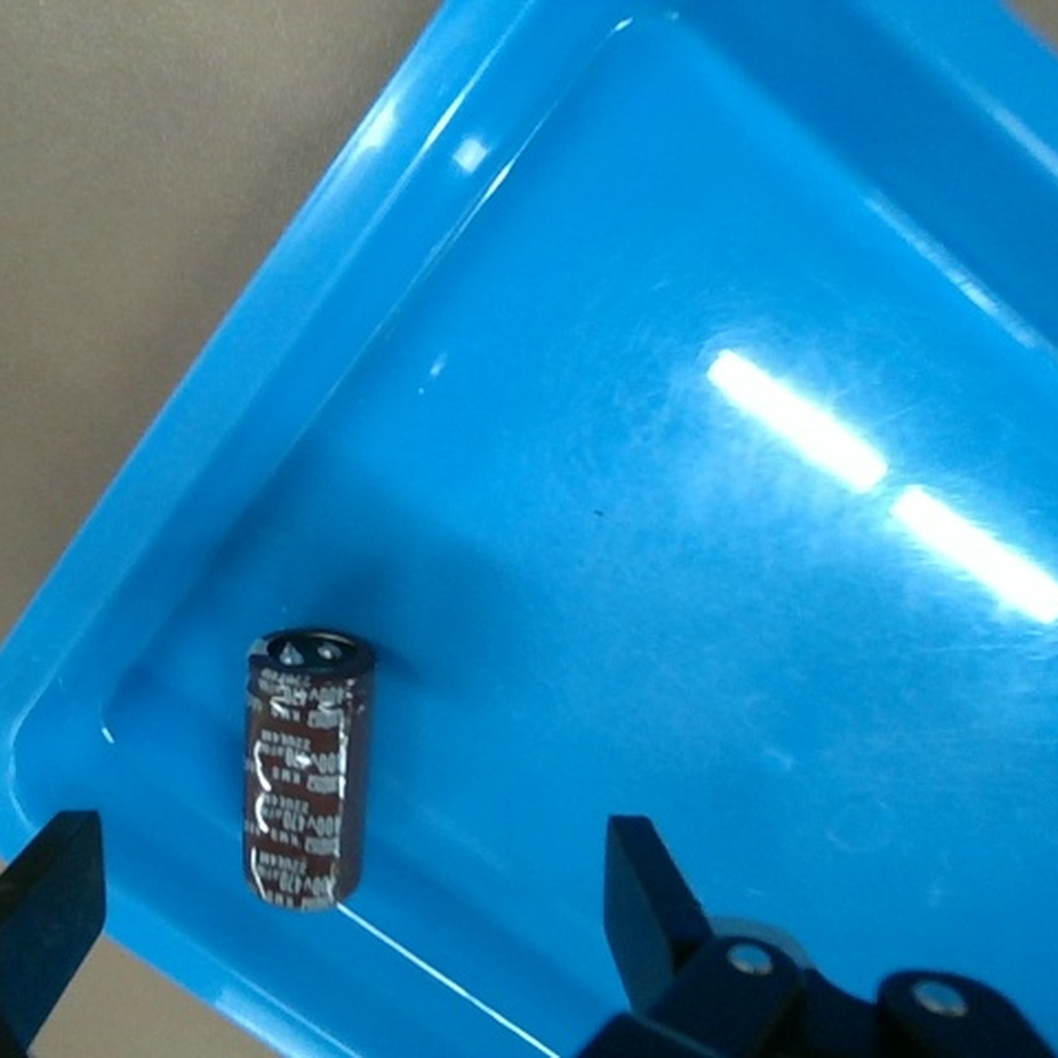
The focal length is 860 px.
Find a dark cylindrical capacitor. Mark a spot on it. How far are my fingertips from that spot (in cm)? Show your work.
Where the fingertips would meet: pixel (354, 861), depth ~ 16.4 cm
Dark cylindrical capacitor: pixel (309, 673), depth ~ 18.7 cm
Ahead = object depth - fingertip depth = 18.7 - 16.4 = 2.3 cm
Right of the fingertips ~ -1.1 cm
Down from the fingertips ~ -3.3 cm
Straight-line distance = sqrt(ahead**2 + right**2 + down**2) = sqrt(2.3**2 + (-1.1)**2 + (-3.3)**2) = 4.2 cm
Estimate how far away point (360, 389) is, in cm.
19.4
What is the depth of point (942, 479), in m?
0.19
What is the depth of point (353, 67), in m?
0.18
